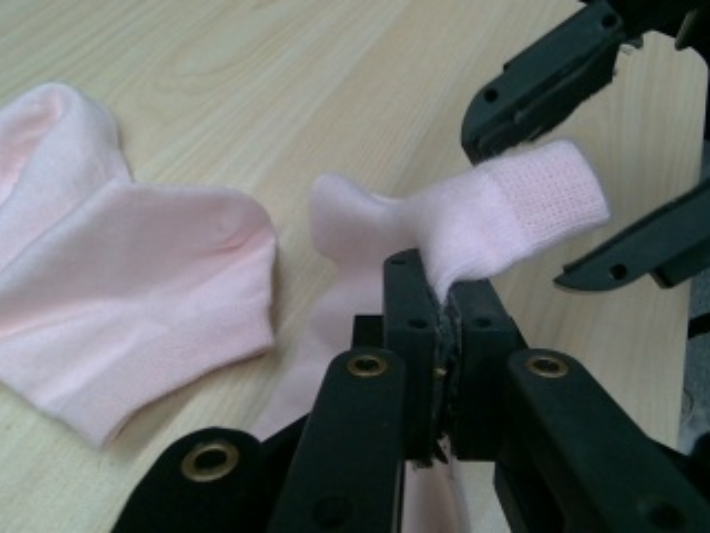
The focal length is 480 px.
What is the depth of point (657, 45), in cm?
31.4
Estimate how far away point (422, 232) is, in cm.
9.1
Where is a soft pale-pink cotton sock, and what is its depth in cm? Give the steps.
Position in the image: (96, 274)
Edges: (19, 392), (148, 187)
Span in pixels = √((148 - 19)² + (392 - 187)²) = 242 px
Actual span ≈ 7.3 cm
Depth = focal length · actual span / span in pixels = 480 · 7.3 / 242 = 14.5 cm
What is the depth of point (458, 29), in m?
0.288
